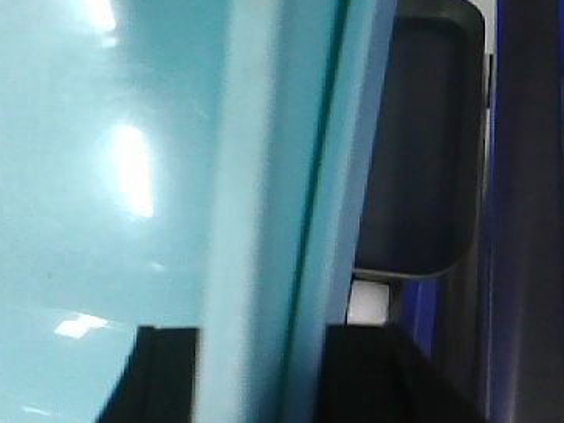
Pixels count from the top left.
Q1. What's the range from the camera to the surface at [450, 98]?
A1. About 51.0 cm.

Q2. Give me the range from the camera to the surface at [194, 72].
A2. About 18.8 cm.

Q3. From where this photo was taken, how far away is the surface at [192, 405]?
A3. About 8.8 cm.

